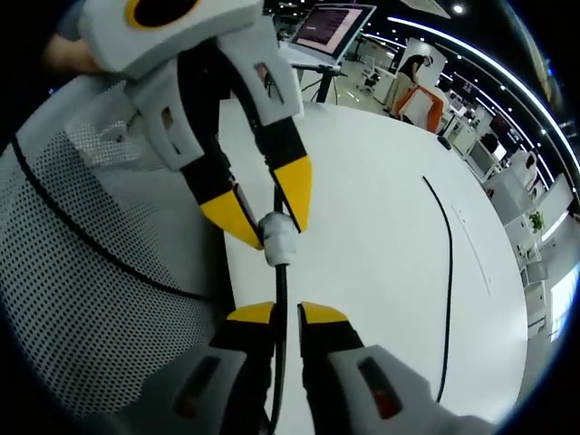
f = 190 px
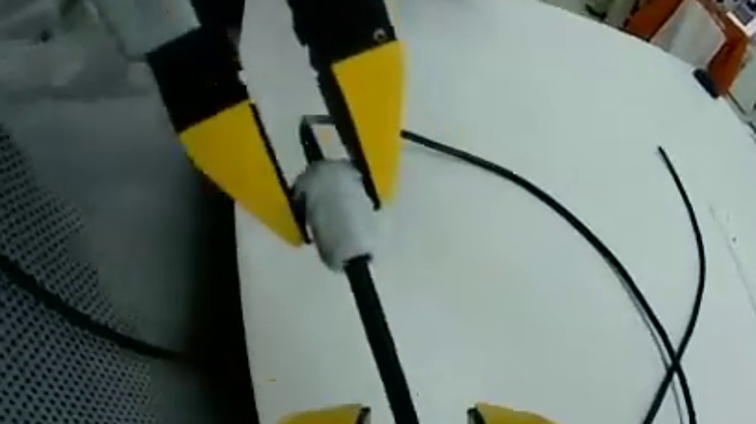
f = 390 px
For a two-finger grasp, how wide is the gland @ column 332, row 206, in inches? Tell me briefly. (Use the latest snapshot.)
Maybe 0.8 inches.

